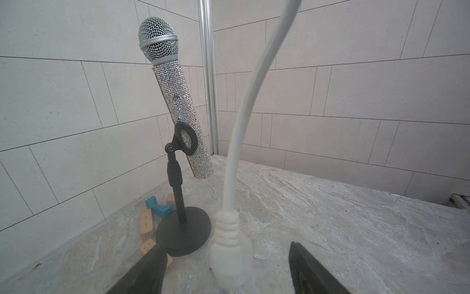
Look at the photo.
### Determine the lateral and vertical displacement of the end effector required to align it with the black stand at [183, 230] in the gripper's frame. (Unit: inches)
Left by 3.5in and down by 7.4in.

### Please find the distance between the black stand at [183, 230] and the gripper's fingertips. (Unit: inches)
Roughly 10.5in.

